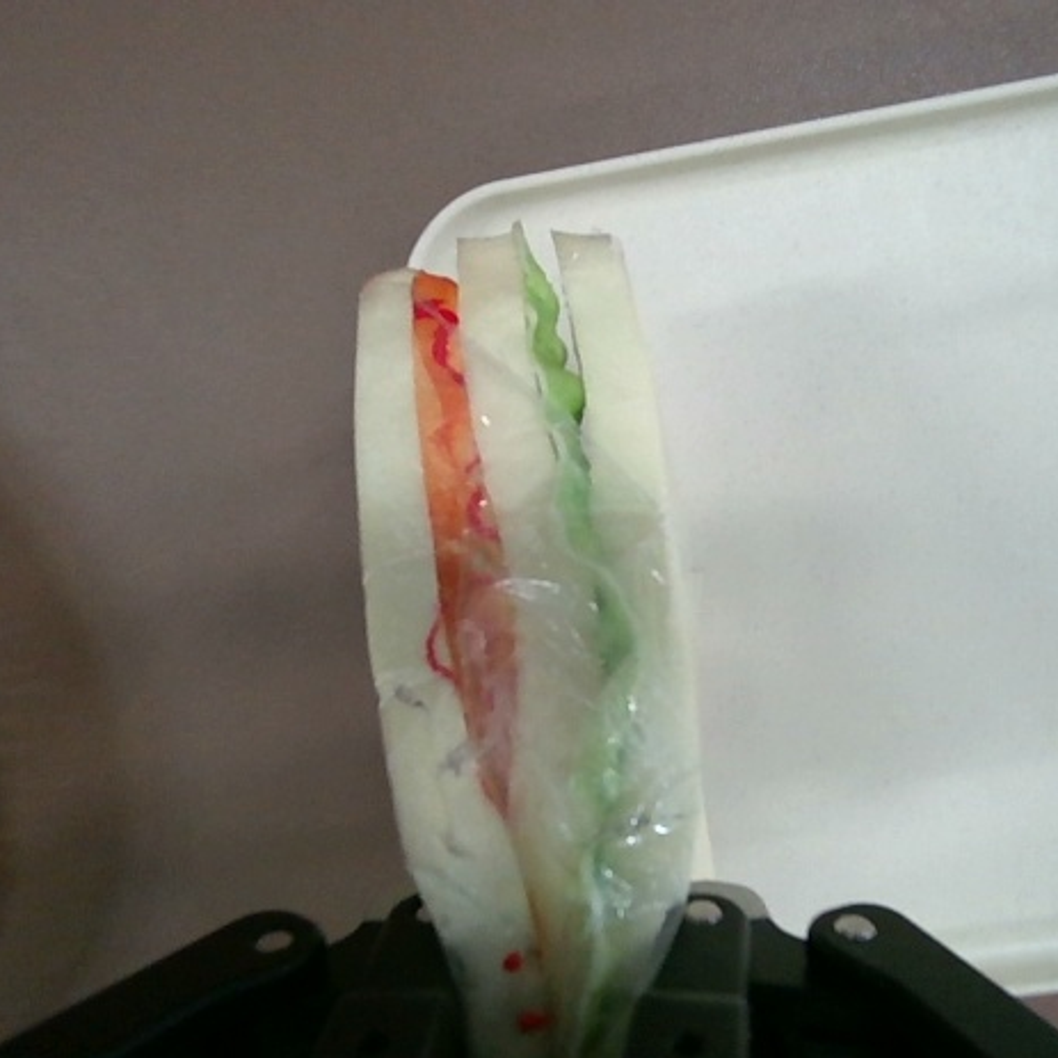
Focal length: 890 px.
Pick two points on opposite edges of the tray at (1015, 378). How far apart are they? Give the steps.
True size ≈ 27.4 cm
Opposite edges: (884, 110), (1054, 987)
Size in the image = sqrt((1054 - 884)^2 + (987 - 110)^2) = 893 px
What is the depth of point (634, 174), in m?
0.239
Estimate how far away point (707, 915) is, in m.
0.117
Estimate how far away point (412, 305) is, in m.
0.120
